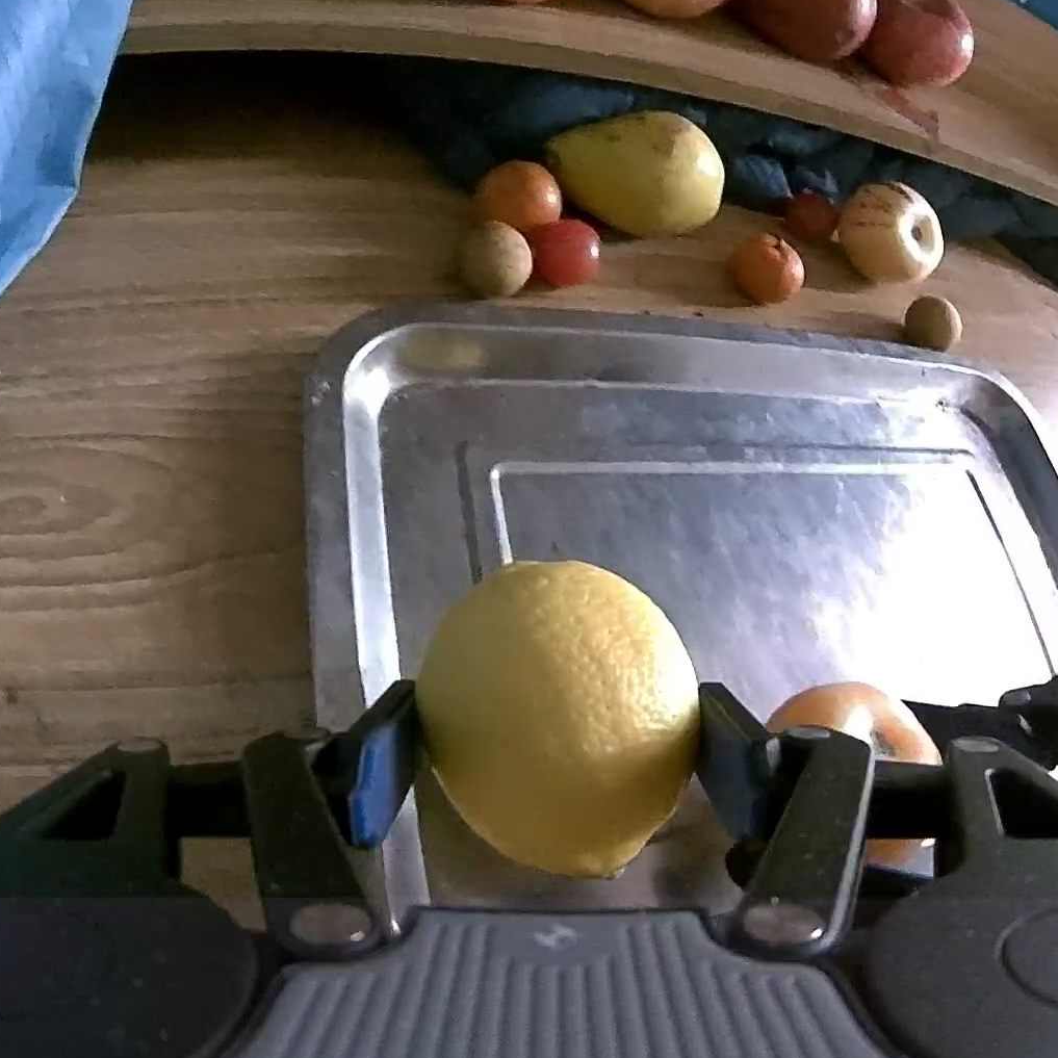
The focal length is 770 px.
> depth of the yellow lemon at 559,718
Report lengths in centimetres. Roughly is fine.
Roughly 12 cm
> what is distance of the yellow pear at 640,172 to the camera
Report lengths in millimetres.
Roughly 264 mm
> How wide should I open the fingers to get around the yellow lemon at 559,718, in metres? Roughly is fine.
Roughly 0.05 m
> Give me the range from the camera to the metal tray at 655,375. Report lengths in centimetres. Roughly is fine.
Roughly 25 cm
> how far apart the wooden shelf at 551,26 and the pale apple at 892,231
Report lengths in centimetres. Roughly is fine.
Roughly 17 cm
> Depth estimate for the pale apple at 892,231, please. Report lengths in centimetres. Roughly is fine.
Roughly 31 cm
